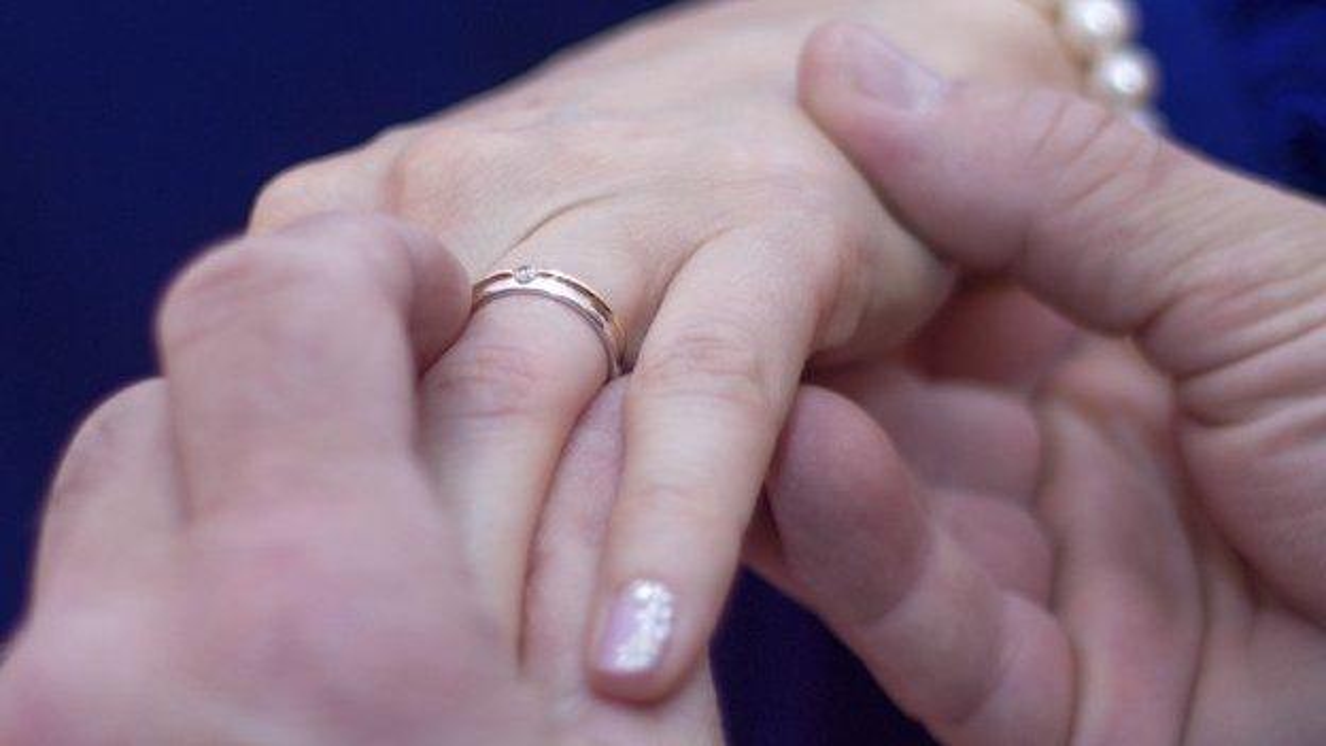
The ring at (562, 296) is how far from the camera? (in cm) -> around 30.3 cm
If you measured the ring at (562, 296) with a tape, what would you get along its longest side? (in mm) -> around 19 mm
